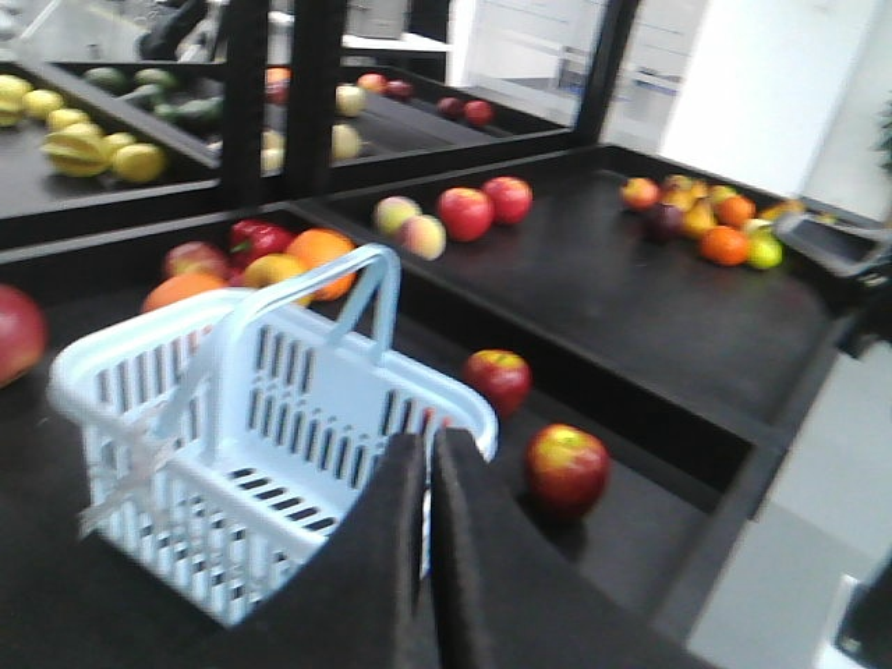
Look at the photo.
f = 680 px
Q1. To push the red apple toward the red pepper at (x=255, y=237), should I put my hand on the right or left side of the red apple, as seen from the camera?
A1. Right

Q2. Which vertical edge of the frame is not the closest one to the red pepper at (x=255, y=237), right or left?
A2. Right

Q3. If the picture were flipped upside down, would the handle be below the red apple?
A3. Yes

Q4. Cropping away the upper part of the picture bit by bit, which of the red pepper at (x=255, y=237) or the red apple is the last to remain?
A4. The red apple

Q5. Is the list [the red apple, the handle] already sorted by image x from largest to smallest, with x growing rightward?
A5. Yes

